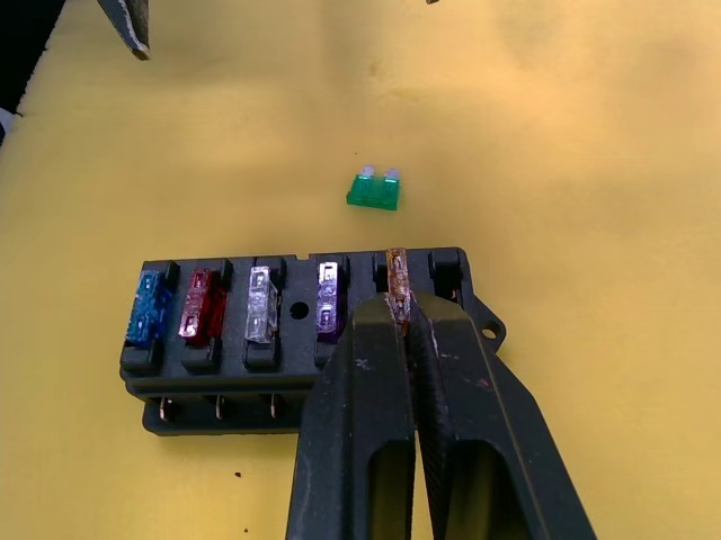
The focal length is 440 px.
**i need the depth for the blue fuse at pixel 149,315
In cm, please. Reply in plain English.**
The z-distance from the camera to the blue fuse at pixel 149,315 is 11.7 cm.

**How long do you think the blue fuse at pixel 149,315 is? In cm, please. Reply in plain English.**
The longest visible dimension of the blue fuse at pixel 149,315 is 2.1 cm.

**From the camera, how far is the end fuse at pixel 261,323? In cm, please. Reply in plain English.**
The end fuse at pixel 261,323 has a depth from the camera of 11.4 cm.

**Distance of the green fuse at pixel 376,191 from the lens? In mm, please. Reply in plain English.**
The distance between the lens and the green fuse at pixel 376,191 is 158 mm.

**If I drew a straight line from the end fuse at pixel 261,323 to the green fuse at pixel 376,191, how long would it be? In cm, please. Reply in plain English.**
The distance from the end fuse at pixel 261,323 to the green fuse at pixel 376,191 is 6.8 cm.

